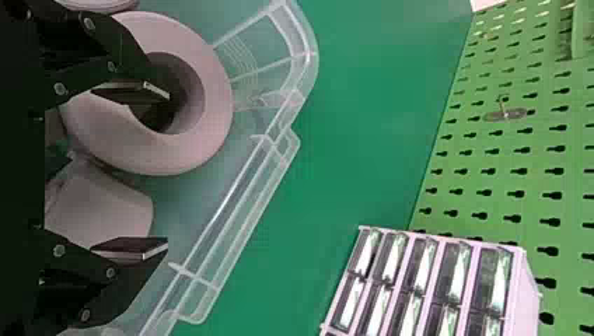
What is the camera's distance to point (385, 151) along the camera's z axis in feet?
1.854

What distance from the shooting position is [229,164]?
20.4 centimetres

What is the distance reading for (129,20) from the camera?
17.8 cm

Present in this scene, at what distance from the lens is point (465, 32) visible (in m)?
0.879

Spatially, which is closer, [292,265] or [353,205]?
[292,265]

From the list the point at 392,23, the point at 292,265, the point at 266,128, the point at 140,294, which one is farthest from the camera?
the point at 392,23

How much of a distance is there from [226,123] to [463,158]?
0.580 metres

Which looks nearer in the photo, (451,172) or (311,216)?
(311,216)

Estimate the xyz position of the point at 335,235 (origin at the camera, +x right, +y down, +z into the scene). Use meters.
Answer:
(0.056, 0.099, 0.461)

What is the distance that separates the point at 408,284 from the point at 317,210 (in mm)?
154

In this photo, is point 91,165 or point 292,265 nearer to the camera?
point 91,165

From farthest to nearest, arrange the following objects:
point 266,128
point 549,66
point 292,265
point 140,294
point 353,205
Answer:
point 549,66
point 353,205
point 292,265
point 266,128
point 140,294

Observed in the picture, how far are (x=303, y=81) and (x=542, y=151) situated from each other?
55.3 cm

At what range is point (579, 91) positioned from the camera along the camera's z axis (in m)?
0.575

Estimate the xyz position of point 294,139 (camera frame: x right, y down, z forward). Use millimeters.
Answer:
(-3, -22, 215)

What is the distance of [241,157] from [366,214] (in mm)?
365

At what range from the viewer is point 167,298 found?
156 mm

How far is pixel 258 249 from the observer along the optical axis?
0.364 m

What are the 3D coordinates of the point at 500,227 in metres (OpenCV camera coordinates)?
(0.345, 0.097, 0.510)

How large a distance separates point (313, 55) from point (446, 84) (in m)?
0.675

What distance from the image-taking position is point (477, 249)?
368mm

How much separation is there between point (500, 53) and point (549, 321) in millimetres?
635

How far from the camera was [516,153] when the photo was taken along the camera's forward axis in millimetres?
575
